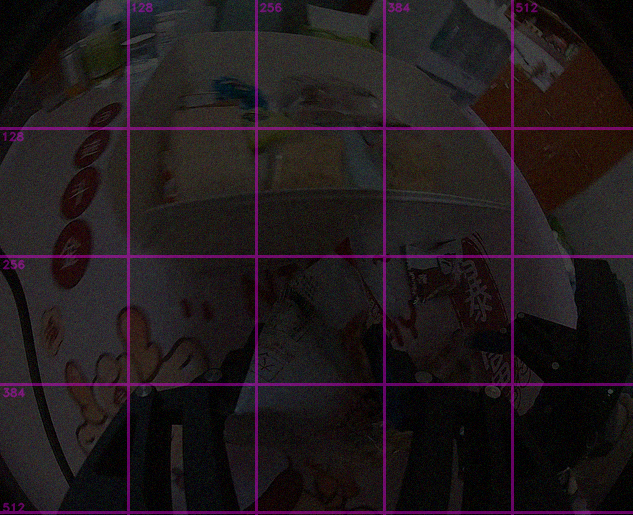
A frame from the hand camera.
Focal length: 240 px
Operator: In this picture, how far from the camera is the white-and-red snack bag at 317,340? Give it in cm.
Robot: approximately 9.2 cm
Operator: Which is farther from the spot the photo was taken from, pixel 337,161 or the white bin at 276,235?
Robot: pixel 337,161
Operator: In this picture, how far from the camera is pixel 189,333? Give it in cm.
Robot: approximately 13.9 cm
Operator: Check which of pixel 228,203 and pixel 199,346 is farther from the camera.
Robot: pixel 199,346
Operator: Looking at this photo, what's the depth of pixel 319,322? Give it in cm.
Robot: approximately 9.7 cm
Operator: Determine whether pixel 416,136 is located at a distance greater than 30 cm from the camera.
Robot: no
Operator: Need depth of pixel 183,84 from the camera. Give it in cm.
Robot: approximately 17.8 cm
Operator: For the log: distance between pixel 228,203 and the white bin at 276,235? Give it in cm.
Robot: approximately 4.3 cm
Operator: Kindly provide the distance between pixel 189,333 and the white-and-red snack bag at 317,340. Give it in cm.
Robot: approximately 9.5 cm
